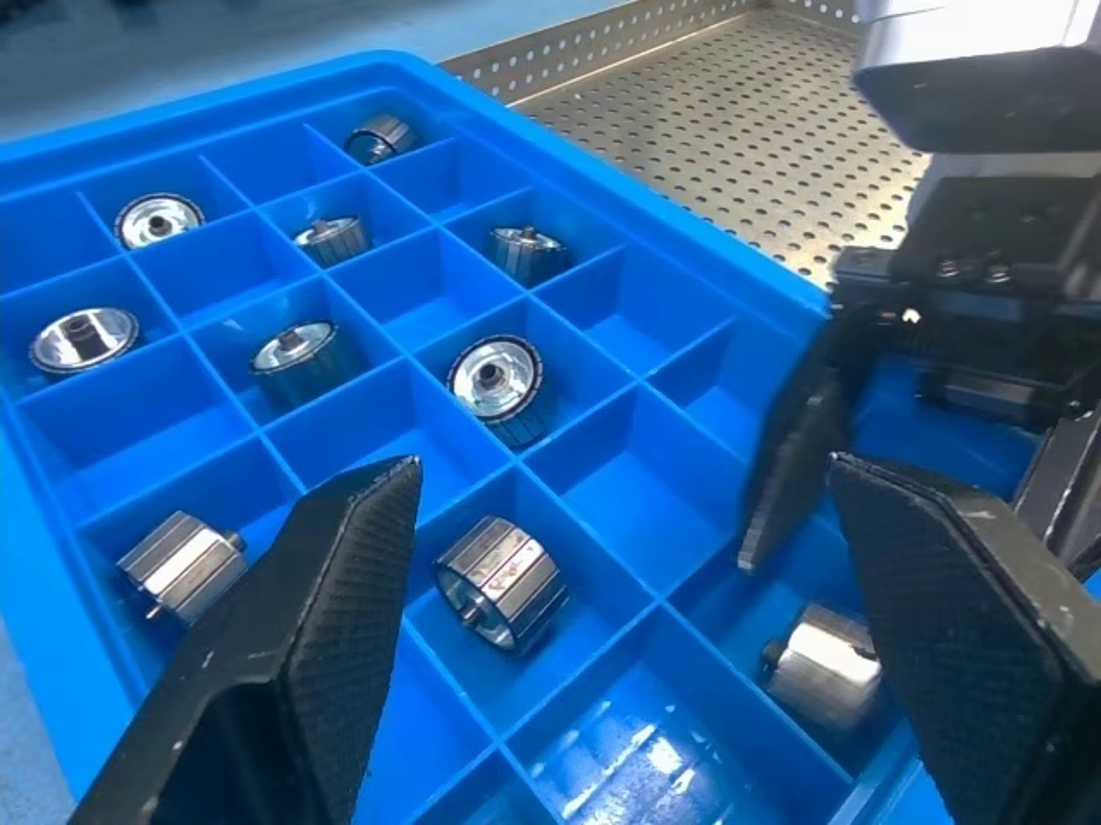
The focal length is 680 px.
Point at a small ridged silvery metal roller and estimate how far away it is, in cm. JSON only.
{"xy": [499, 580], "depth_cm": 18.5}
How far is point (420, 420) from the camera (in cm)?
23.8
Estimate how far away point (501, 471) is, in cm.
20.2
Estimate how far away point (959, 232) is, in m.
0.152
